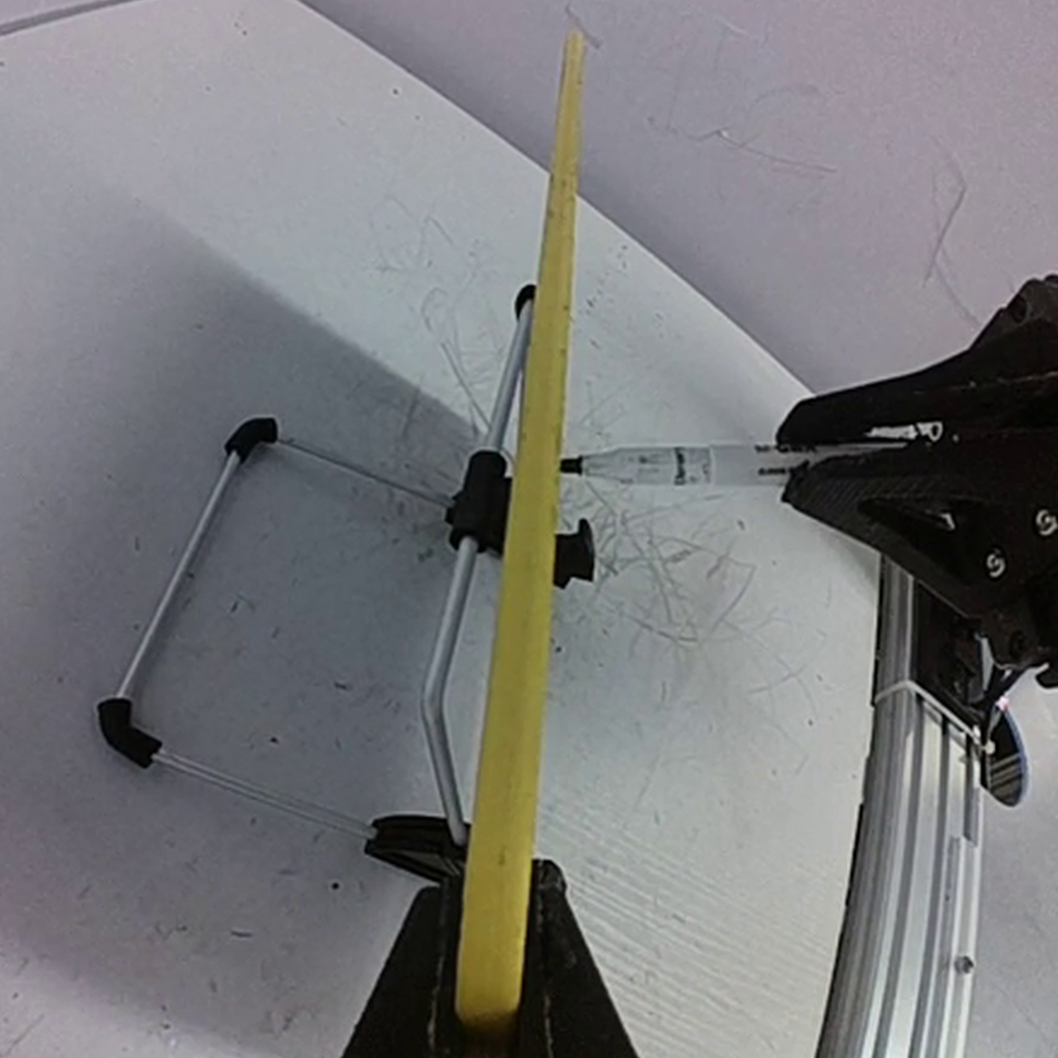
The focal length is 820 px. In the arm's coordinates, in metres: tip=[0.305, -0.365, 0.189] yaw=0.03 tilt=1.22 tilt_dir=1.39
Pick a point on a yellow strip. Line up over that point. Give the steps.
Yellow strip: pixel (503, 829)
Spot straight below the gripper: (214, 1001)
Gap right in the image ≈ -0.014 m (measured parallel to the ground, though from here the point appears right of the landing spot)
Gap up in the image ≈ 0.001 m
Image right, in the arm's axes = (cos(yaw), sin(yaw)) = (cos(0.03), sin(0.03)) = (1.000, 0.030)
Image up, in the arm's axes = (-sin(yaw), cos(yaw)) = (-0.030, 1.000)
Move = gap right × image right + gap up × image up = -0.014 × (1.000, 0.030) + 0.001 × (-0.030, 1.000) = (-0.014, 0.001) m
New position = tip + move = (0.305, -0.365) + (-0.014, 0.001) = (0.291, -0.364) m
Length of the move = √((-0.014)² + 0.001²) = 0.014 m
Lined up before moving (within 0.02 m)? 0.014 < 0.02, so yes
